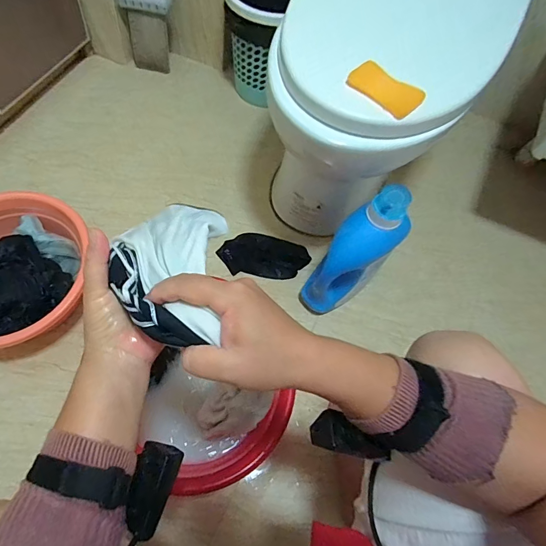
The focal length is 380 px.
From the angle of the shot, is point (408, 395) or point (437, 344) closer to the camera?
point (408, 395)

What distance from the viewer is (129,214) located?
36.01 inches

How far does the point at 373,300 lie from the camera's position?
89.8 cm

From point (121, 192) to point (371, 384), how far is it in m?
0.838

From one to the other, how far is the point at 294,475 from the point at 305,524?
7.6 centimetres

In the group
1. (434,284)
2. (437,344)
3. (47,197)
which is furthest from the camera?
(434,284)

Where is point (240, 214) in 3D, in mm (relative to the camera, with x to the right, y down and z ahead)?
(-89, -146, 960)

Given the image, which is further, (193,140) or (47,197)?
(193,140)

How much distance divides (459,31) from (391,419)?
2.510 ft

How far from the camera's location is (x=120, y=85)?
108.3 cm

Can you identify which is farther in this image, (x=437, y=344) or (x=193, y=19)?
(x=193, y=19)

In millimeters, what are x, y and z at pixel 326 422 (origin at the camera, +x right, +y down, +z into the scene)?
(43, 131, 345)

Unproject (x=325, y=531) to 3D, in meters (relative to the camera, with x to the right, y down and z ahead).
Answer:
(0.049, 0.265, 0.400)

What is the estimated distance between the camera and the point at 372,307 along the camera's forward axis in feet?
2.934

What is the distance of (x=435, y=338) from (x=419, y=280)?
52.3cm

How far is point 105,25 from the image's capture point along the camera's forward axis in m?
1.018

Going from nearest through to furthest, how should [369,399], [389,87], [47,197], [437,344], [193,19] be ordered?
[369,399] → [437,344] → [389,87] → [47,197] → [193,19]

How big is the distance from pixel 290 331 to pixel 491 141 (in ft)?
3.639

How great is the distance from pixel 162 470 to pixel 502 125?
1213mm

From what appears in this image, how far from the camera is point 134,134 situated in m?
1.010

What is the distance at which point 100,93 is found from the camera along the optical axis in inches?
41.79

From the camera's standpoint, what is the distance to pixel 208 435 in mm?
697

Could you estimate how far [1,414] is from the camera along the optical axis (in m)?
0.663
